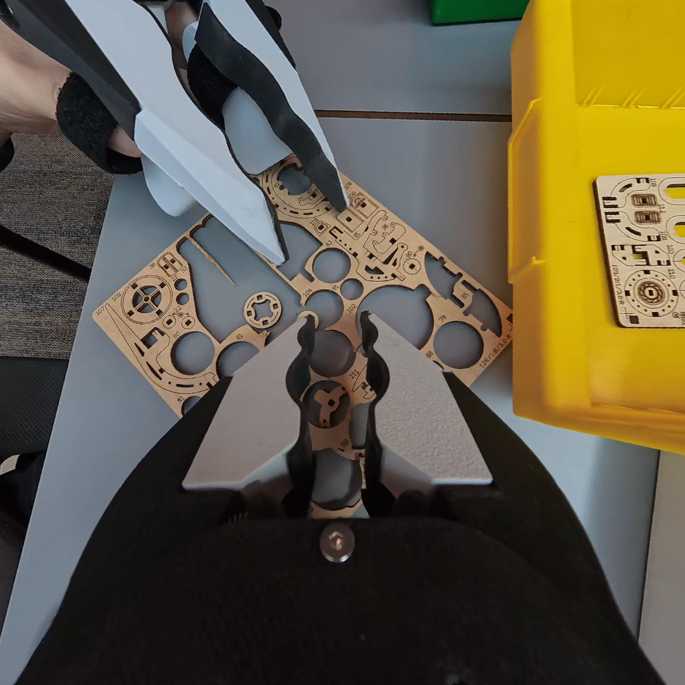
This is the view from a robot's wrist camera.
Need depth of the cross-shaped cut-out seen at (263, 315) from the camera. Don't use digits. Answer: seventeen centimetres
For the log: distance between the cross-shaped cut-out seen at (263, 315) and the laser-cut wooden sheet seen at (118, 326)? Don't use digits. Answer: eight centimetres
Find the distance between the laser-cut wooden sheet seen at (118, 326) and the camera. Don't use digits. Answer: seventeen centimetres
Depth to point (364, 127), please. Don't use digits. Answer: nineteen centimetres
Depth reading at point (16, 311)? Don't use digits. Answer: ninety-seven centimetres
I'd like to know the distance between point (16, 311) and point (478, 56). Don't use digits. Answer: one hundred forty-two centimetres
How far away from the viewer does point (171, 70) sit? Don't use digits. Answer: ten centimetres
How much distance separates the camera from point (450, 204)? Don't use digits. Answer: seventeen centimetres
